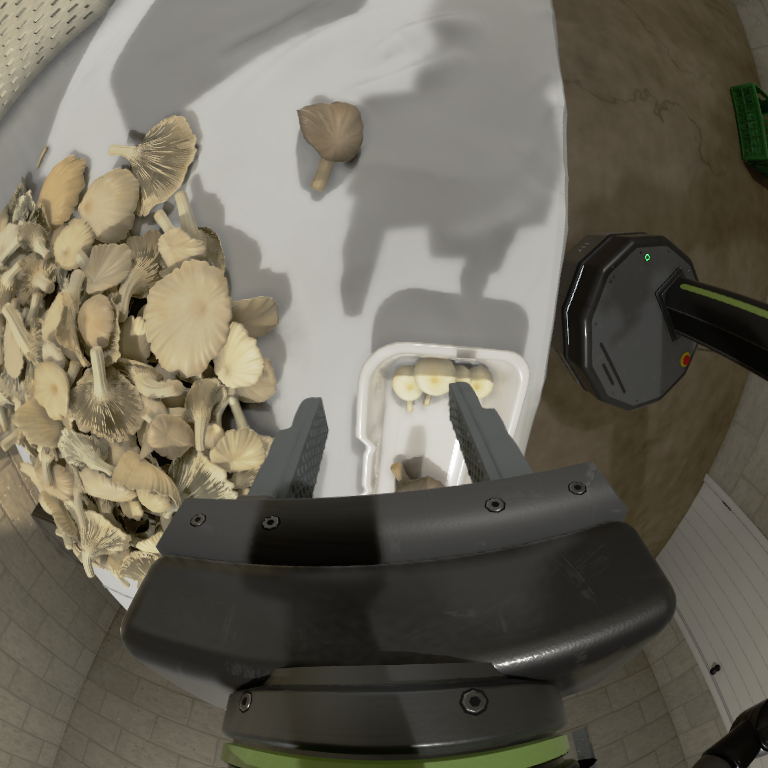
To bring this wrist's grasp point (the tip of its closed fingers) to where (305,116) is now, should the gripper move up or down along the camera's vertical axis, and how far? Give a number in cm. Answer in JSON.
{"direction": "up", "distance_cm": 15.1}

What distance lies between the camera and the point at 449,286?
0.649 feet

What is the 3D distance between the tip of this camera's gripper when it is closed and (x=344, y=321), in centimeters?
7.3

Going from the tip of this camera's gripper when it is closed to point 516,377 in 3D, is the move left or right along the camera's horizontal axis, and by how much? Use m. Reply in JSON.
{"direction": "right", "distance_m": 0.078}

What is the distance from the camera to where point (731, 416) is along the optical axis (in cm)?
113.6

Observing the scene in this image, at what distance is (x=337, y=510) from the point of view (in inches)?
2.82

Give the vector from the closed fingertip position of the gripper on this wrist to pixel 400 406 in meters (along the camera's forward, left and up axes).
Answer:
(0.065, -0.010, -0.004)

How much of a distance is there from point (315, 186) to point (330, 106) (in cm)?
5.2

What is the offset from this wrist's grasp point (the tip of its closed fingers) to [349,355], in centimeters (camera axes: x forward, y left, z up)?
(5.4, 2.4, 3.0)

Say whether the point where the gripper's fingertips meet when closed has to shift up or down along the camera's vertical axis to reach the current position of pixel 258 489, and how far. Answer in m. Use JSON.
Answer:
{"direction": "down", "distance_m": 0.022}

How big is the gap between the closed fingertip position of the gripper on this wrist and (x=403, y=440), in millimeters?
84

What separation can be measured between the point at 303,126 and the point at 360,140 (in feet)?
0.115

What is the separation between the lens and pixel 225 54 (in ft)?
0.414

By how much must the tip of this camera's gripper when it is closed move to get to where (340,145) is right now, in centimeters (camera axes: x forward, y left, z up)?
(-1.4, 2.5, 14.2)

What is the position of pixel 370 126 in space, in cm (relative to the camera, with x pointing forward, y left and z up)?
(15.8, 0.8, 15.4)

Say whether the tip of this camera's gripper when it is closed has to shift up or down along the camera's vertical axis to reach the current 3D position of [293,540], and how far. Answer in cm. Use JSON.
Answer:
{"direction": "down", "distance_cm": 2.2}

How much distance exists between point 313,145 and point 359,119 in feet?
0.120

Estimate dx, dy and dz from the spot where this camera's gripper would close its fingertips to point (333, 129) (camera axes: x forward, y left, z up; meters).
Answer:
(-0.019, 0.029, 0.151)

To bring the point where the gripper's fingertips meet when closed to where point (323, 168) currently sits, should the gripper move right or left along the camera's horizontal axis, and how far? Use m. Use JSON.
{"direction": "left", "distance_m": 0.036}

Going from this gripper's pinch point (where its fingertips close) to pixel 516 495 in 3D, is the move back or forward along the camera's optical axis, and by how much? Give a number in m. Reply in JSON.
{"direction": "back", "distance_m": 0.095}
